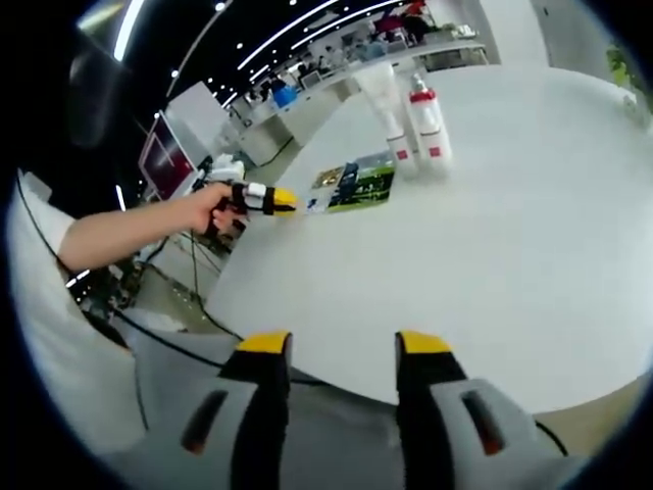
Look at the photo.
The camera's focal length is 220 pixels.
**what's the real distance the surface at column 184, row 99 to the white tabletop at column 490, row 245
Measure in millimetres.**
Looks like 5258 millimetres.

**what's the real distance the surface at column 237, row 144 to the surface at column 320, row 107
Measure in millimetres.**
Looks like 2170 millimetres.

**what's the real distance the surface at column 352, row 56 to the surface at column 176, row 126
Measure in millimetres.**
Looks like 4135 millimetres.

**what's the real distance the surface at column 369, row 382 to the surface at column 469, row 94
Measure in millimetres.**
Looks like 703 millimetres.

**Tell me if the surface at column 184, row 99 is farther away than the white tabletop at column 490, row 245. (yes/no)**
yes

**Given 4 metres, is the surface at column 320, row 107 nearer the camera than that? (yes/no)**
yes

